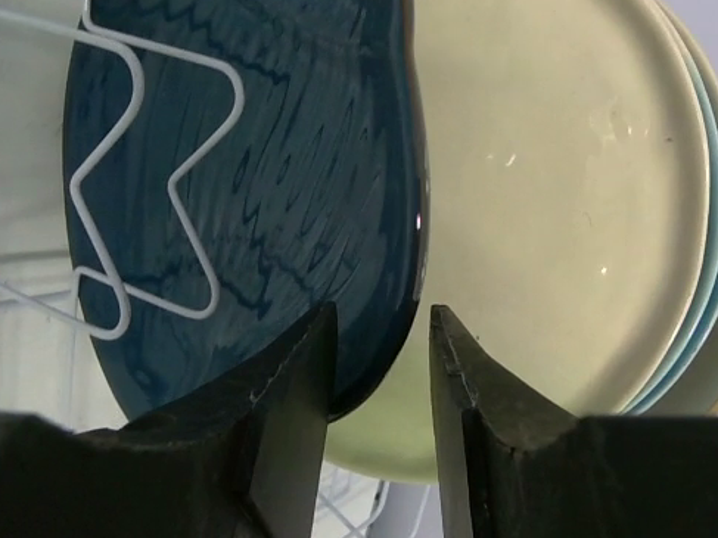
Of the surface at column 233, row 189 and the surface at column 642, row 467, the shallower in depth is the surface at column 642, row 467.
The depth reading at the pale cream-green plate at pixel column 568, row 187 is 18.5 cm.
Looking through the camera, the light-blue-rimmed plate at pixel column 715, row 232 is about 17.0 cm away.
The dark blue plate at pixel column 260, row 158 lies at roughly 16.4 cm from the camera.
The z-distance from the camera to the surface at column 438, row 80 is 18.9 cm.
